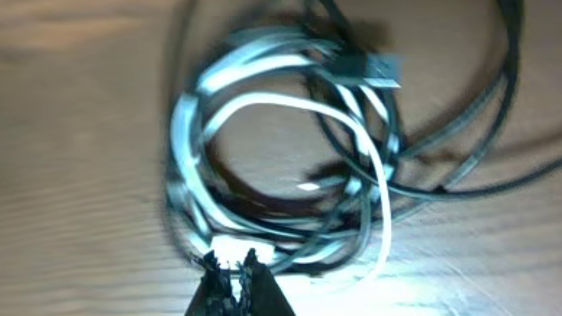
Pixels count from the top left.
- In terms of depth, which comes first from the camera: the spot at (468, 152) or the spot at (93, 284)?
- The spot at (468, 152).
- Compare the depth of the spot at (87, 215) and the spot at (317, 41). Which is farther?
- The spot at (87, 215).
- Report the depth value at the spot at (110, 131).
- Around 25.8 centimetres.
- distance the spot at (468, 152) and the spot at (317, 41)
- Around 8.8 centimetres.
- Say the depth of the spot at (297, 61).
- Around 22.6 centimetres.
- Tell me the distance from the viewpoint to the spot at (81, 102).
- Around 25.8 centimetres.
